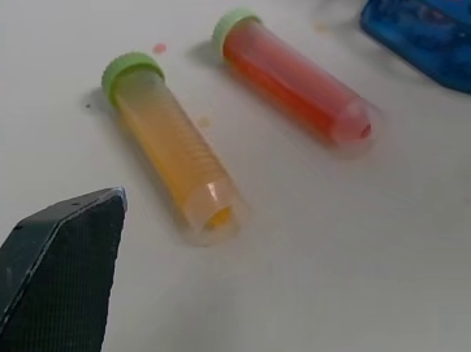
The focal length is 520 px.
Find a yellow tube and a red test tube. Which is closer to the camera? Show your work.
Yellow tube: pixel (197, 179), depth ≈ 22.7 cm
Red test tube: pixel (306, 91), depth ≈ 26.6 cm
Comparison: 22.7 < 26.6
Closer: yellow tube
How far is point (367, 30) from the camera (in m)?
0.33
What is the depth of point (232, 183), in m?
0.24
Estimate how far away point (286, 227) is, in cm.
22.9
